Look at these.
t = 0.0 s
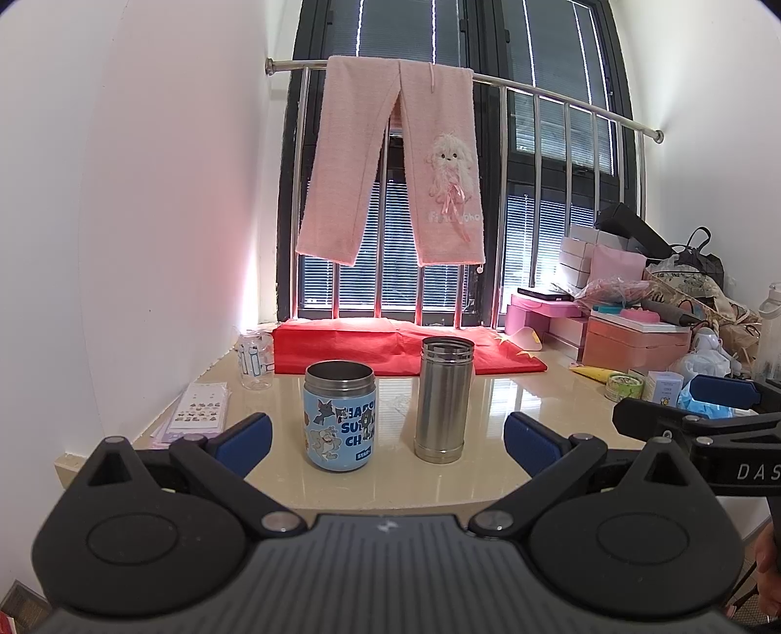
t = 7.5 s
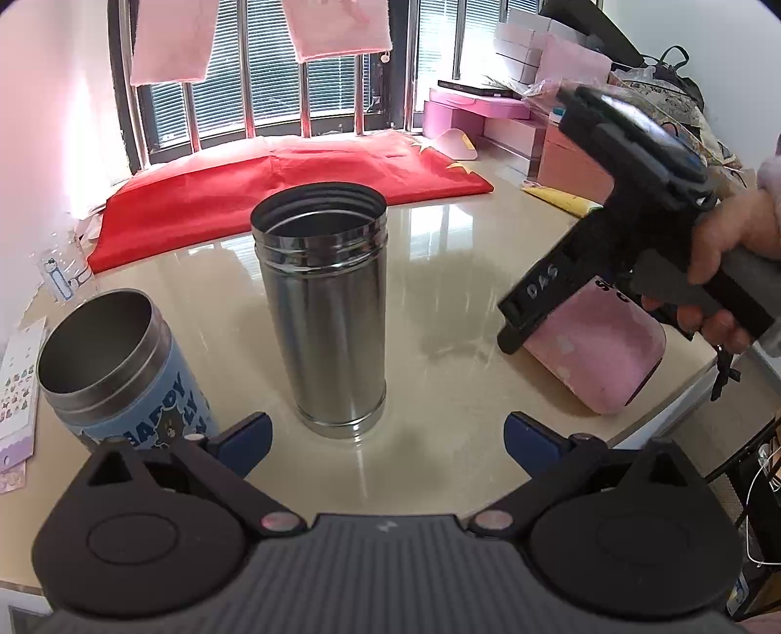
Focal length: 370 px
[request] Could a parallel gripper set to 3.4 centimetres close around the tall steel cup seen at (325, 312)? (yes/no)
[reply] No
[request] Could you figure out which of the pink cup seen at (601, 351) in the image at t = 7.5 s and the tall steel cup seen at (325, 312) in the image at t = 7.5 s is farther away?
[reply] pink cup
